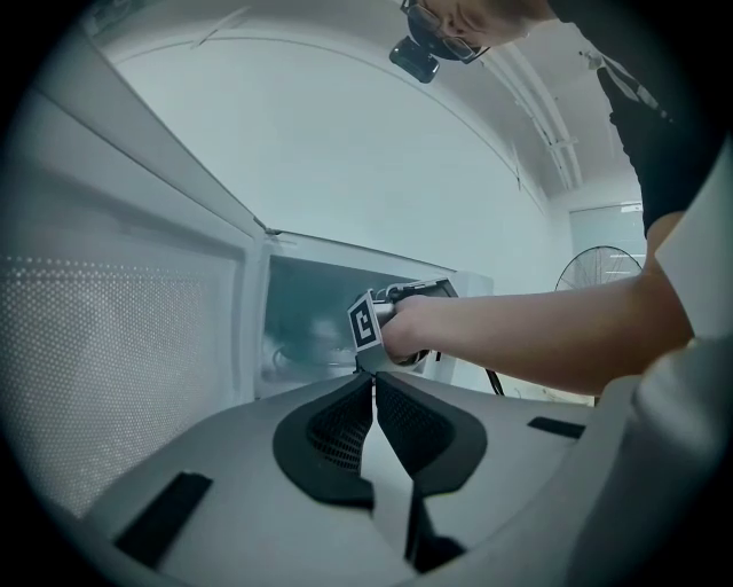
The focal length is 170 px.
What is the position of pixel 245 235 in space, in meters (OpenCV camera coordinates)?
(-0.107, -0.049, 0.128)

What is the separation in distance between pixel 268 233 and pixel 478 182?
1052 mm

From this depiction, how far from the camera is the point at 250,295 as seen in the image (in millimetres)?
162

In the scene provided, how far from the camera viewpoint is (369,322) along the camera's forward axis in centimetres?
17.4

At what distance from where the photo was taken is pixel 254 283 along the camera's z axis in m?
0.167

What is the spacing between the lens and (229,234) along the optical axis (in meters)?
0.105

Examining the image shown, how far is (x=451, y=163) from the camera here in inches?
26.59

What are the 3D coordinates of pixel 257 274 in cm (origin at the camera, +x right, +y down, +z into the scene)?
(-12.1, -1.9, 16.8)

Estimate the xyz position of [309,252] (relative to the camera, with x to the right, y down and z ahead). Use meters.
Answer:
(-0.068, -0.045, 0.192)

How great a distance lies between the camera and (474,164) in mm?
750

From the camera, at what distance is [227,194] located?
3.52 inches

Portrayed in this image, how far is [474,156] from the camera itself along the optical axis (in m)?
0.754

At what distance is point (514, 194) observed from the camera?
93.2 centimetres
